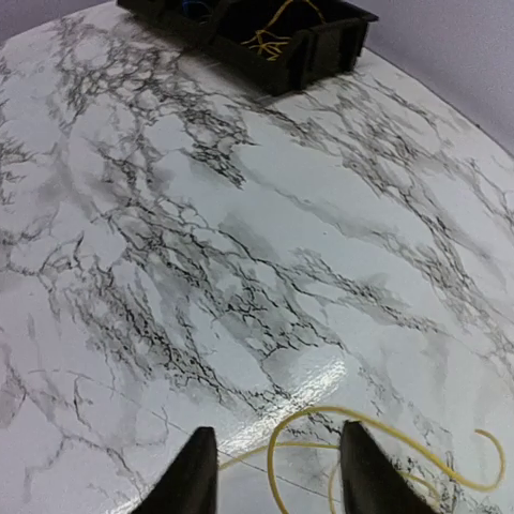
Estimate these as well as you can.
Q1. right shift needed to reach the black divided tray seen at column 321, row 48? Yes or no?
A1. Yes

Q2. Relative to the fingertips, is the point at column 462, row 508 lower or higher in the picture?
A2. In the picture, the point at column 462, row 508 appears lower than the fingertips.

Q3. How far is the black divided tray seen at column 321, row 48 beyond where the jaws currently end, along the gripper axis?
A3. That'd be 35.7 centimetres.

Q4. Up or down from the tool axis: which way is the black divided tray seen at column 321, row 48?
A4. Move up.

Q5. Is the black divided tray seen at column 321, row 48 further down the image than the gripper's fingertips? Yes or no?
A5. No.

